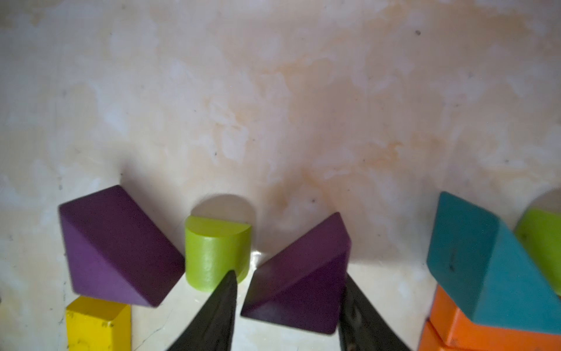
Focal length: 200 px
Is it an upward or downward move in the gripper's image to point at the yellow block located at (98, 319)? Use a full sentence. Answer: For pointing at the yellow block located at (98, 319), the required shift in the wrist image is down.
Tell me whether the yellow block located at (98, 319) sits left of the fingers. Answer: Yes
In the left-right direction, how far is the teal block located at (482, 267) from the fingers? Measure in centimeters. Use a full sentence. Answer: Measured left/right from the fingertips, the teal block located at (482, 267) sits 7.5 centimetres right.
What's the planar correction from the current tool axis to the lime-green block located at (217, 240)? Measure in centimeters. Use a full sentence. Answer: The sideways and vertical offset from the gripper's axis to the lime-green block located at (217, 240) is 3.0 centimetres left and 2.1 centimetres up.
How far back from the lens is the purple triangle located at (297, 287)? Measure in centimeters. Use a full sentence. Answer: The purple triangle located at (297, 287) lies at roughly 7.9 centimetres from the camera.
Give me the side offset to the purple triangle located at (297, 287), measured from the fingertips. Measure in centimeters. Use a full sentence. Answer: Laterally, the purple triangle located at (297, 287) lies away from the gripper tips by 0.6 centimetres right.
